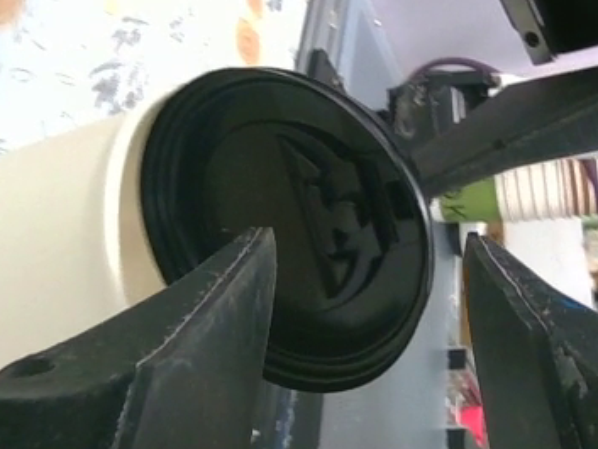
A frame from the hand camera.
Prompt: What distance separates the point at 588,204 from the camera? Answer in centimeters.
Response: The z-distance from the camera to the point at 588,204 is 81.2cm.

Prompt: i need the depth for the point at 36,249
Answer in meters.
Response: The point at 36,249 appears at a camera distance of 0.165m.

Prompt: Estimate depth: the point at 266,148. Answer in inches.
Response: From where the picture was taken, the point at 266,148 is about 7.1in away.

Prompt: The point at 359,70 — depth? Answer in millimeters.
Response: In camera coordinates, the point at 359,70 has a depth of 687mm.

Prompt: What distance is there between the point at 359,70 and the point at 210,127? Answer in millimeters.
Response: Straight-line distance, the point at 359,70 to the point at 210,127: 537mm.

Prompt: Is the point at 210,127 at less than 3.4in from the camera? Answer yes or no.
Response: No

